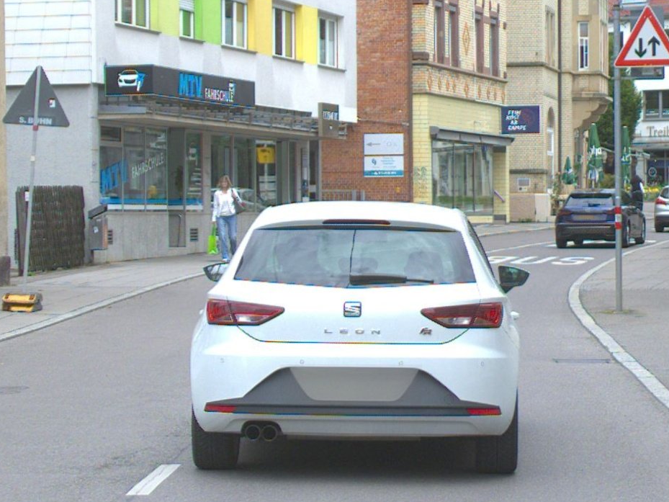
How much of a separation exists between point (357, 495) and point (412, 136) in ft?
197

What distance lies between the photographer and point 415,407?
39.6ft

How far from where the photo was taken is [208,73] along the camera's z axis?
49543 mm

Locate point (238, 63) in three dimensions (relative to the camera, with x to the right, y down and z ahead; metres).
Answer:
(-2.12, -4.12, 54.50)

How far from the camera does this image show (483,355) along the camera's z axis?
1213cm

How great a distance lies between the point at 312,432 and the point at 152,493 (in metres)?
0.89

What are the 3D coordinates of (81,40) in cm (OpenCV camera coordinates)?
(-486, -402, 4769)

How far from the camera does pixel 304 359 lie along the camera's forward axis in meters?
12.1

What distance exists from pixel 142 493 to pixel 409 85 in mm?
60355

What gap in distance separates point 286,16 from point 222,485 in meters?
45.6

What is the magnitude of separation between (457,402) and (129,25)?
36728 millimetres

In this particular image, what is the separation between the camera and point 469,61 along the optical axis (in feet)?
243

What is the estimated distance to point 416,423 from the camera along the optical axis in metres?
12.0

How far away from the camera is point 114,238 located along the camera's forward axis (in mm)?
47144

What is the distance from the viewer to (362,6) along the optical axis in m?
63.9

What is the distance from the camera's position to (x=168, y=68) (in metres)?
47.9

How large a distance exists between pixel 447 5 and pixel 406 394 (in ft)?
198

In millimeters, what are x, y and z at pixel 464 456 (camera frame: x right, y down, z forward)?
(673, 1057, 12731)
